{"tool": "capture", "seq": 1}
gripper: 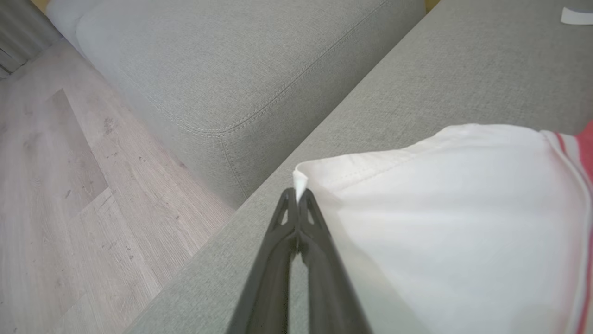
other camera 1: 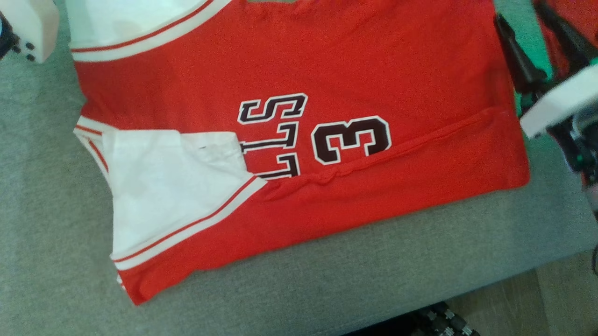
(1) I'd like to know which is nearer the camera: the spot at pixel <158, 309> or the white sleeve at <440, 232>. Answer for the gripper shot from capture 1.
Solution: white sleeve at <440, 232>
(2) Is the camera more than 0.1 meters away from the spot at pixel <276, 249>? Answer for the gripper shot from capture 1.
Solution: No
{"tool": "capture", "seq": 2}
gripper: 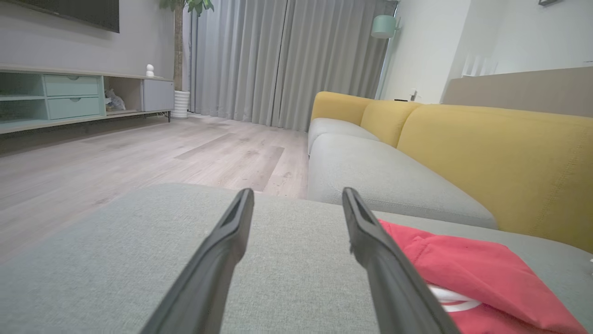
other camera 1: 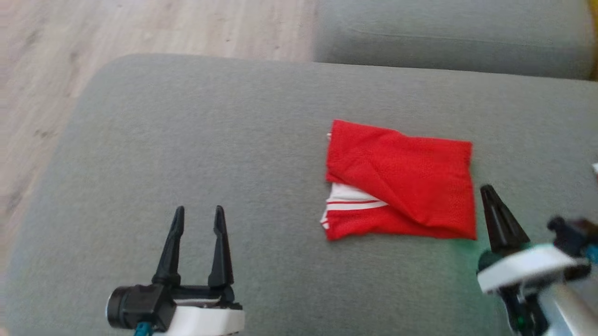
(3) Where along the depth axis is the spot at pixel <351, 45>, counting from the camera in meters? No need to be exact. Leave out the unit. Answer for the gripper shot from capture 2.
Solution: 3.25
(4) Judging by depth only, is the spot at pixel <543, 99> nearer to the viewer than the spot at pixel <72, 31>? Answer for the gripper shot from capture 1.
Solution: Yes
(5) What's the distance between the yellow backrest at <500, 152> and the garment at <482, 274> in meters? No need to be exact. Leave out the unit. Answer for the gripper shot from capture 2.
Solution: 0.72
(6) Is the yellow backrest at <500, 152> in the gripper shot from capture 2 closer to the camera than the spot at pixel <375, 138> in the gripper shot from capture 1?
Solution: No
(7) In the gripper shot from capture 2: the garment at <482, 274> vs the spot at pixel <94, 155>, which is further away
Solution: spot at pixel <94, 155>
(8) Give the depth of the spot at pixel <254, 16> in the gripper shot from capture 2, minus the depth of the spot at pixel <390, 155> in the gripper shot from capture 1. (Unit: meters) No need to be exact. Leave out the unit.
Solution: 3.04
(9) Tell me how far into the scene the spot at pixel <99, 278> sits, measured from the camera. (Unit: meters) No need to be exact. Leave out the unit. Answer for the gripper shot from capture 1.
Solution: 0.60
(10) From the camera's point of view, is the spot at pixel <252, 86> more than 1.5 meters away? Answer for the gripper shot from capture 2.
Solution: Yes
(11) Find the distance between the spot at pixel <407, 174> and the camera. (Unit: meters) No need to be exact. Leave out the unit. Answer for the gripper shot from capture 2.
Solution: 0.83
